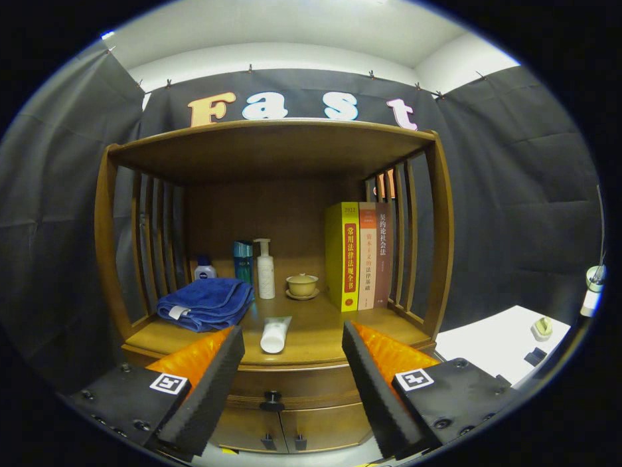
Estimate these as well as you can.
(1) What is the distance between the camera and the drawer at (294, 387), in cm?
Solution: The camera is 26.7cm from the drawer at (294, 387).
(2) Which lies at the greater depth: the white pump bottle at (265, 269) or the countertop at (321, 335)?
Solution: the white pump bottle
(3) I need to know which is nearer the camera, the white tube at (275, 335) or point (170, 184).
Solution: the white tube at (275, 335)
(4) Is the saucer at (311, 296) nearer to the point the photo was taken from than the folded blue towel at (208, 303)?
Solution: no
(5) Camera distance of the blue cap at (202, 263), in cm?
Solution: 59.0cm, roughly.
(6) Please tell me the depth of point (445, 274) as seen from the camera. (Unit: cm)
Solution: Looks like 30.8cm.
